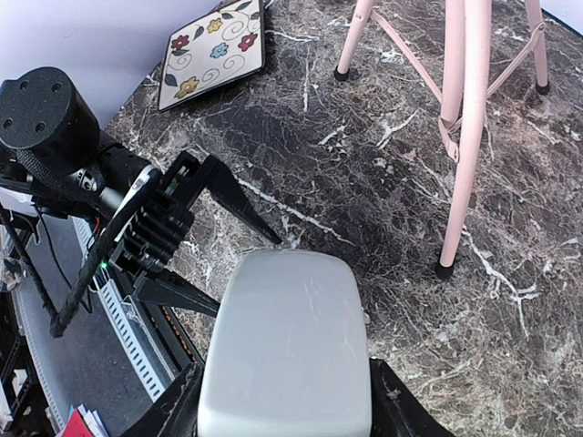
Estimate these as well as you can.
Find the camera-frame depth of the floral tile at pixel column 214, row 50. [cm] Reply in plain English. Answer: Somewhere near 48.2 cm.
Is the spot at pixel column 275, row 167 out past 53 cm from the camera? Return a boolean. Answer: false
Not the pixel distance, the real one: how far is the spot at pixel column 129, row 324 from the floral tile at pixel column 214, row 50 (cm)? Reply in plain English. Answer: It's about 47.7 cm.
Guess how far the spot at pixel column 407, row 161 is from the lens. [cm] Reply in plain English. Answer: It's 32.8 cm away.
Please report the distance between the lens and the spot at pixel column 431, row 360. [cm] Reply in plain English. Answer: I'd say 27.4 cm.
